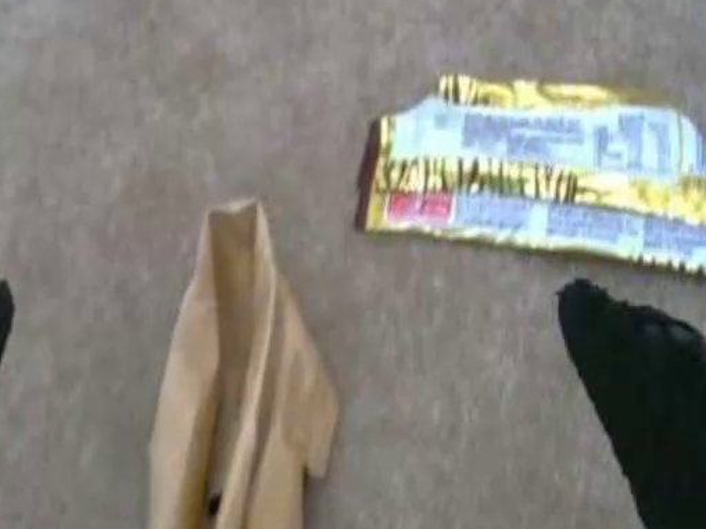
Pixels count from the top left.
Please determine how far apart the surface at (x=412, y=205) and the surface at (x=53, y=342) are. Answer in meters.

0.201 m.

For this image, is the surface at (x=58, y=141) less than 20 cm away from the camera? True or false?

False.

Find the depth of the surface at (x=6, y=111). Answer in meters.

0.422 m.

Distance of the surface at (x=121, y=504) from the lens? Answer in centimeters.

30.9 cm.

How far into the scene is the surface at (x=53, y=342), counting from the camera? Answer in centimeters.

34.8 cm.

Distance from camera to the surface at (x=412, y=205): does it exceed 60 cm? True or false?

False.

